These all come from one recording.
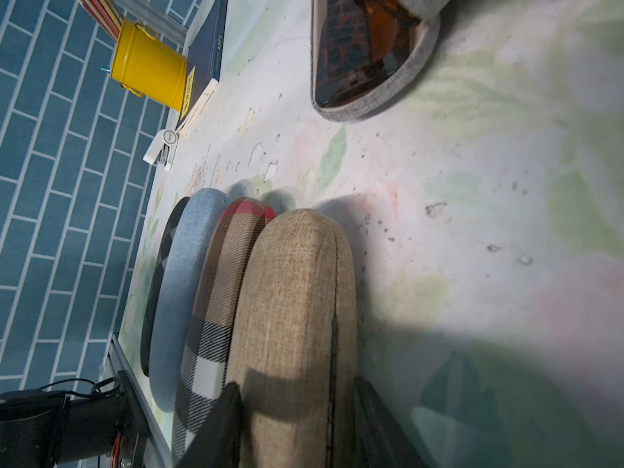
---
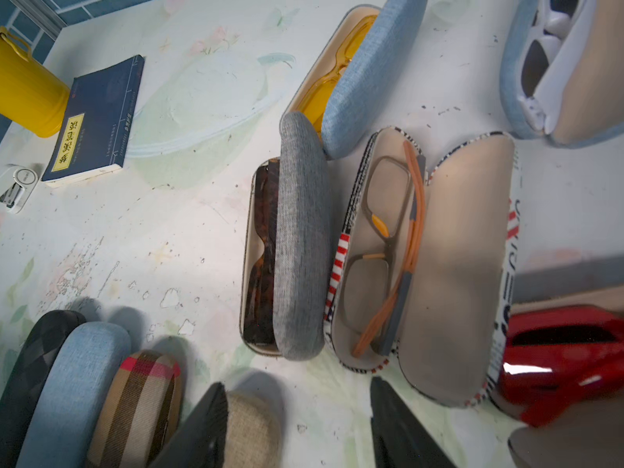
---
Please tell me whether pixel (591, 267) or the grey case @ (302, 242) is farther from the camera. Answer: pixel (591, 267)
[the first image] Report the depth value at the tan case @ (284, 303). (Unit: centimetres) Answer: 8.9 cm
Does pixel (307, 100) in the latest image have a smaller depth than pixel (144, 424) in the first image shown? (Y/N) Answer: Y
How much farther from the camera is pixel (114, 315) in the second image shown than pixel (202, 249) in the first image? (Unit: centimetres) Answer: 10.3 cm
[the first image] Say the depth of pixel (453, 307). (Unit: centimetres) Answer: 9.1 cm
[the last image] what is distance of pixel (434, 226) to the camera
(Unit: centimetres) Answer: 20.3 cm
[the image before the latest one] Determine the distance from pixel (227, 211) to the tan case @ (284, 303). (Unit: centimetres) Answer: 7.9 cm
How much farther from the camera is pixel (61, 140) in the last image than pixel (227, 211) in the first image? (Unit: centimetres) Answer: 24.1 cm
